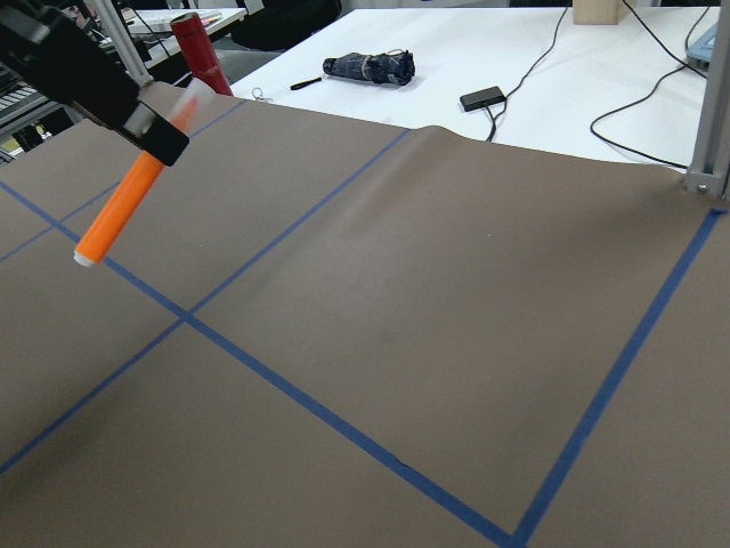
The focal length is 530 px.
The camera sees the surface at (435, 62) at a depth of 96 cm.
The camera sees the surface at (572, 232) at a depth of 46 cm.
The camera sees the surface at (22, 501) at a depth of 42 cm.
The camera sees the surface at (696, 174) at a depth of 47 cm.
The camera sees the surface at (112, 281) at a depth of 58 cm.
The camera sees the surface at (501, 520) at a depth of 33 cm.
